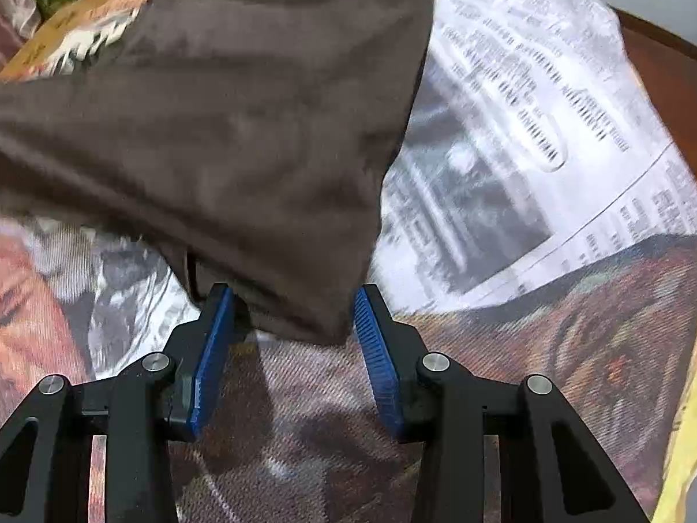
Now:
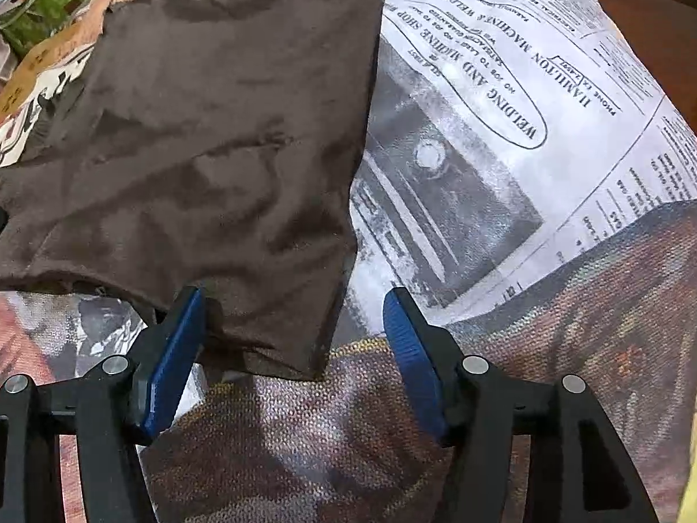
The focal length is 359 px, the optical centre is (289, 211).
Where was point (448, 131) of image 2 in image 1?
[479, 141]
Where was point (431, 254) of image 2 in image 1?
[452, 246]
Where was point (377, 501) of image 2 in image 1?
[383, 473]
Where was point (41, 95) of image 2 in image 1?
[72, 53]
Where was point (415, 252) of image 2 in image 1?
[439, 242]
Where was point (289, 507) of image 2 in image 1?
[300, 472]
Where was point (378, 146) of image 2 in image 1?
[414, 144]
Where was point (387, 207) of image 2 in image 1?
[417, 199]
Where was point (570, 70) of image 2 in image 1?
[592, 105]
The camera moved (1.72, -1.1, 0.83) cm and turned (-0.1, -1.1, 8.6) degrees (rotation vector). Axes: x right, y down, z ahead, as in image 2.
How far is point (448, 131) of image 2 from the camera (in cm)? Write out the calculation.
Match in image 1: (479, 141)
Lens distortion: too large to triangulate
Estimated depth ≈ 12.6 cm
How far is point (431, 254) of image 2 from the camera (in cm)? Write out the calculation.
Match in image 1: (452, 246)
Lens distortion: too large to triangulate
Estimated depth ≈ 11.6 cm
